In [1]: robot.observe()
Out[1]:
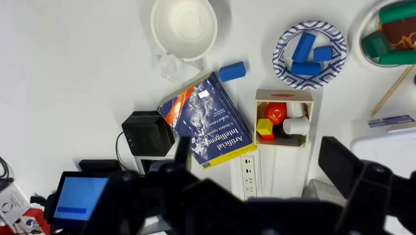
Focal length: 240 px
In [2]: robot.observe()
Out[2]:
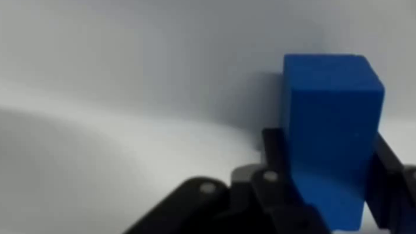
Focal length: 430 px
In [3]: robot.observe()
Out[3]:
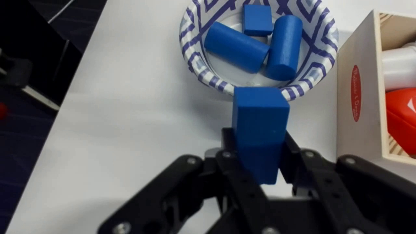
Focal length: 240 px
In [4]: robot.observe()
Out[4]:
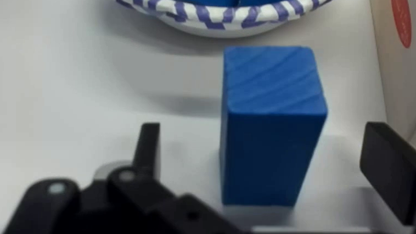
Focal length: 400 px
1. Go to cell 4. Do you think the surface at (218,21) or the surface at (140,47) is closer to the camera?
the surface at (218,21)
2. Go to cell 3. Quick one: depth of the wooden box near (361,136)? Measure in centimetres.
approx. 19.0 cm
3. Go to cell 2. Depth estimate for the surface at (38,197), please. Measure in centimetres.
approx. 19.5 cm
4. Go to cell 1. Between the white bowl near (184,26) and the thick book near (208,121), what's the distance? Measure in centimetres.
approx. 24.4 cm
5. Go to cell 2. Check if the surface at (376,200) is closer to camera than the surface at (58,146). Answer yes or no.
yes
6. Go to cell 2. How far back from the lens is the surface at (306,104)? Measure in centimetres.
approx. 14.0 cm
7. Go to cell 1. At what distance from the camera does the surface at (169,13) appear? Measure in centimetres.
approx. 55.9 cm
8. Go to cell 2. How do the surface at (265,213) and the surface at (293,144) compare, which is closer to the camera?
the surface at (265,213)
